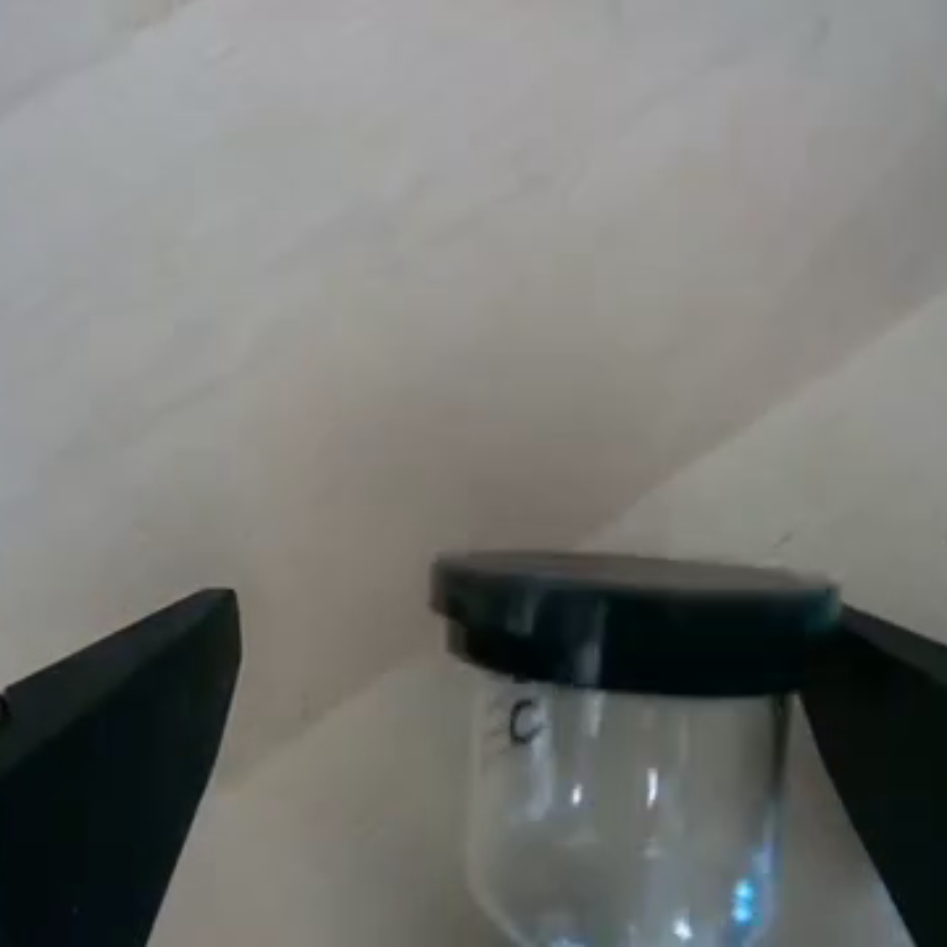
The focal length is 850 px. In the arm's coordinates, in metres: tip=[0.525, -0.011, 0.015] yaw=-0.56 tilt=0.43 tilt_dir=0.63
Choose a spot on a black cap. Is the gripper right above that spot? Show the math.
Black cap: pixel (637, 593)
Spot straight below the gripper: (512, 630)
Error right in the image ≈ 0.007 m
Error up in the image ≈ 0.006 m
Image right, in the arm's axes = (cos(yaw), sin(yaw)) = (cos(-0.56), sin(-0.56)) = (0.847, -0.531)
Image up, in the arm's axes = (-sin(yaw), cos(yaw)) = (0.531, 0.847)
Move = error right * image right + error up * image up = 0.007 * (0.847, -0.531) + 0.006 * (0.531, 0.847) = (0.009, 0.001) m
New position = tip + move = (0.525, -0.011) + (0.009, 0.001) = (0.534, -0.010) m
Length of the move = sqrt(0.009^2 + 0.001^2) = 0.009 m
Lined up (within 0.02 m)? 0.009 < 0.02, so yes
